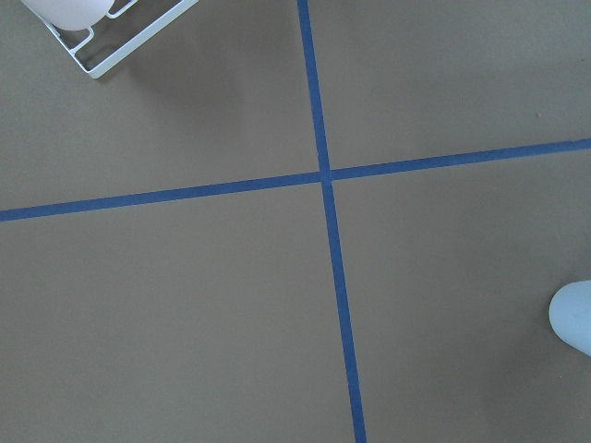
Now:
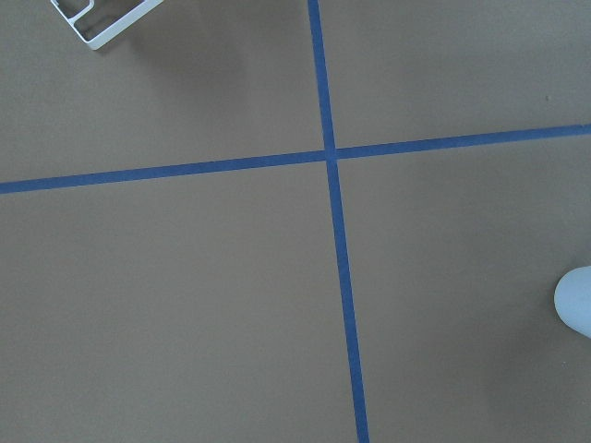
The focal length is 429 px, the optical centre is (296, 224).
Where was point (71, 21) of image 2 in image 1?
[72, 52]
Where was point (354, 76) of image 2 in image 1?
[347, 98]
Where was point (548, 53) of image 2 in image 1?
[538, 71]
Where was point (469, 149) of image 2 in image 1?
[461, 167]
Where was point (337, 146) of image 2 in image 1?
[332, 167]
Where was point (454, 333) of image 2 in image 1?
[451, 349]
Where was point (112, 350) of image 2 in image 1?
[115, 371]
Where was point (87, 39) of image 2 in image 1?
[88, 68]
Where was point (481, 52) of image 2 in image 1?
[471, 72]
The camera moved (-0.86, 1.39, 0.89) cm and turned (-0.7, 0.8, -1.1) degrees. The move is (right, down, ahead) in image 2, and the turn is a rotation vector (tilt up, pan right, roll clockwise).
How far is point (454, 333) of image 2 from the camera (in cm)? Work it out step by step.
Match in image 1: (451, 349)
Lens distortion: small
Without the rotation = (451, 349) rotated by (0.7, -0.8, 1.1) degrees = (441, 346)
Shift in x = 441 - 454 = -13 px
Pixels from centre = 441 - 296 = 145 px
Depth = (focal length × move right - pixels from centre × move ahead) / shift = (429 × (-0.86) - 145 × 0.89) / (-13) = (-368.94 - 129.05) / (-13) = -497.99 / (-13) = 38.3 cm
